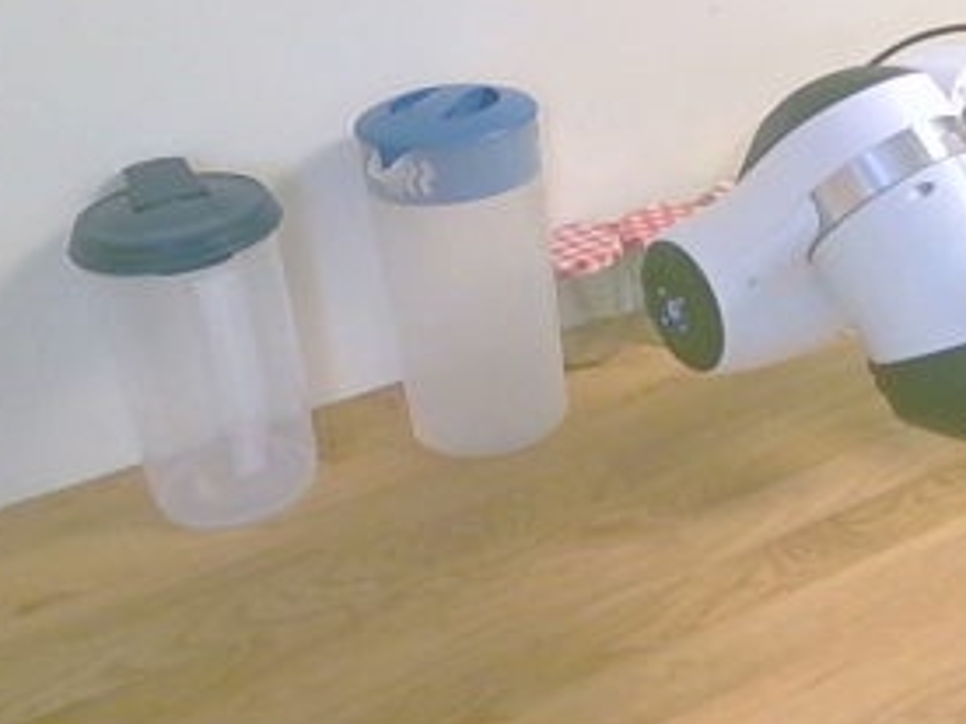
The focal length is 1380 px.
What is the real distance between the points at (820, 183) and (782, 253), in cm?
3.8
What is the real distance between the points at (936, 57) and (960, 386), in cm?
24.8
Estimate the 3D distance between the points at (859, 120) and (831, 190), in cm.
3.4
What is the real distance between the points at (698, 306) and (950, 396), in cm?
12.8
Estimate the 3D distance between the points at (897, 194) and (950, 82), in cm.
16.2
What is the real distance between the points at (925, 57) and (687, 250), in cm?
21.2
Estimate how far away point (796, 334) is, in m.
0.679
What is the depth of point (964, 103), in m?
0.764
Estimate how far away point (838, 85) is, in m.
0.635
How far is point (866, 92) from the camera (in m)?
0.625
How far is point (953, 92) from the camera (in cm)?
74.8
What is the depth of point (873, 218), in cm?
61.5
